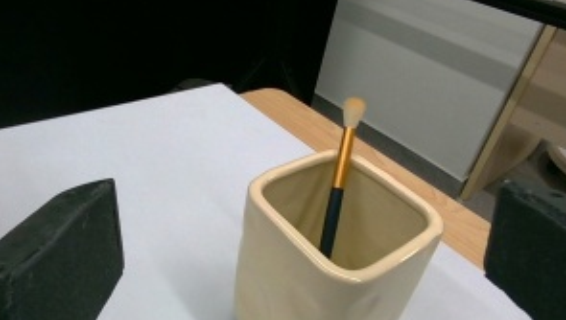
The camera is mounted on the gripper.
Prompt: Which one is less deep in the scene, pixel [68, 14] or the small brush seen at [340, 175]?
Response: the small brush seen at [340, 175]

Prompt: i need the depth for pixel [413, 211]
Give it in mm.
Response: approximately 222 mm

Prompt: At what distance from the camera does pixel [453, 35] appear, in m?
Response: approximately 1.343 m

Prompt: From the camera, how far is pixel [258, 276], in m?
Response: approximately 0.215 m

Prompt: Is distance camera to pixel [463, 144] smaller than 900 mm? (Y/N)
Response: N

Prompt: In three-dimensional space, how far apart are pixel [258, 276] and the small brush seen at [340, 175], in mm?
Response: approximately 73 mm

